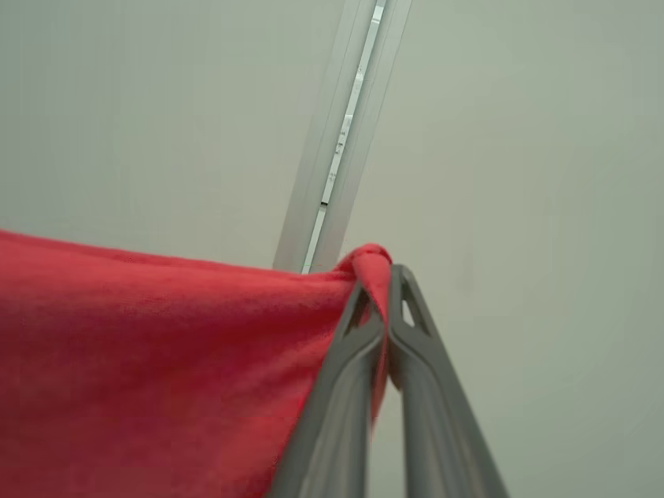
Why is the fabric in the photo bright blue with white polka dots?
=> The fabric isn't blue with polka dots; it is plain red.
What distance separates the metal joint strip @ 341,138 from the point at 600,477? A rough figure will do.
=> 59 centimetres
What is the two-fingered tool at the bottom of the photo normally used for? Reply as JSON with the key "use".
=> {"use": "gripping and holding objects"}
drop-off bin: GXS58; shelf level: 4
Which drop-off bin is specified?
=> The drop-off bin is GXS58.
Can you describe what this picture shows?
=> A gray two-fingered gripper pinches a piece of red fabric in front of a pale surface with a metal strip running across it.
